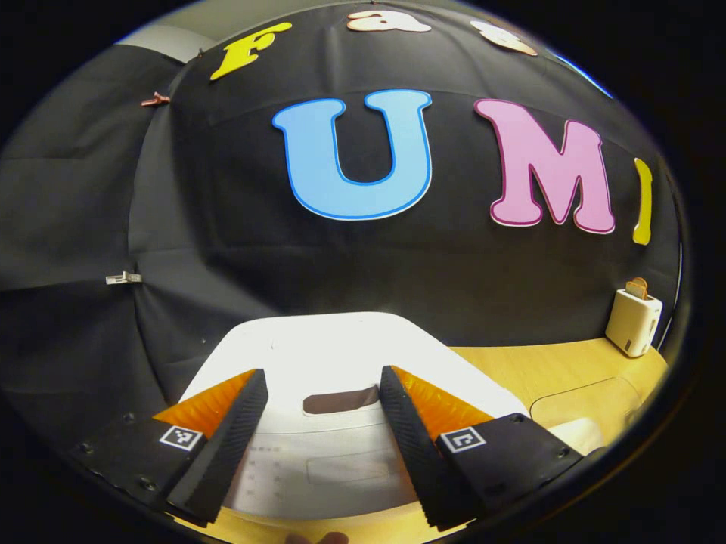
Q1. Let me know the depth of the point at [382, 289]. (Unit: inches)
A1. 20.0

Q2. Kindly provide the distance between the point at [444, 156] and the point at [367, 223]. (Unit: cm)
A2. 21.0

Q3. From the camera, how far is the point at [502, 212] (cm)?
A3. 39.7

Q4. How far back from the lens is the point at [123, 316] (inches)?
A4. 15.8

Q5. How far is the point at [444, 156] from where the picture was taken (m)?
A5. 0.381

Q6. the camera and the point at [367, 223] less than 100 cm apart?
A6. Yes

